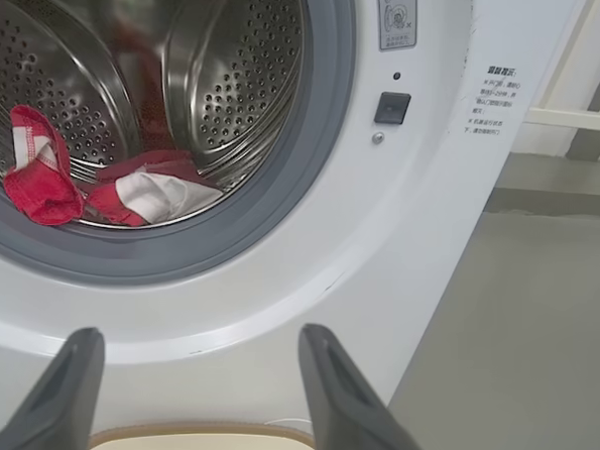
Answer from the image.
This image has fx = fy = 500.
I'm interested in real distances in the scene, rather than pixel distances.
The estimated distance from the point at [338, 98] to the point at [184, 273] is 187 mm.
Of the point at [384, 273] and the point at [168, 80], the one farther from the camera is the point at [168, 80].
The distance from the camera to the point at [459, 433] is 719 mm.
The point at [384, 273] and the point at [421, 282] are 36 mm apart.
